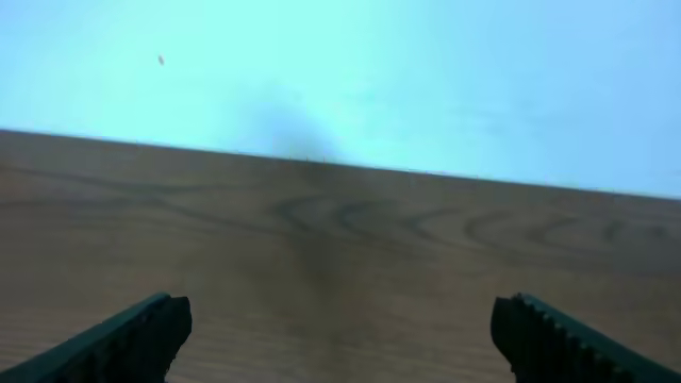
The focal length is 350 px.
1. How far is the wall @ (426,85) from me, looking through this camera? Report lengths in mm. Answer in JSON.
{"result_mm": 456}
2. How far is the surface at (616,302) from me, looking through this camera? Report lengths in mm. Answer in JSON.
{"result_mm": 500}
3. How far is the surface at (28,320) from me, looking through this camera? Report lengths in mm. Answer in JSON.
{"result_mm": 405}
4. How far is the surface at (61,213) from me, looking through this camera? Report lengths in mm. Answer in JSON.
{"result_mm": 488}
5. How far is the surface at (52,359) from me, looking through this camera? Report lengths in mm. Answer in JSON.
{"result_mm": 60}
6. How far is the surface at (494,65) from me, looking through this camera? Report lengths in mm. Answer in JSON.
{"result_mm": 426}
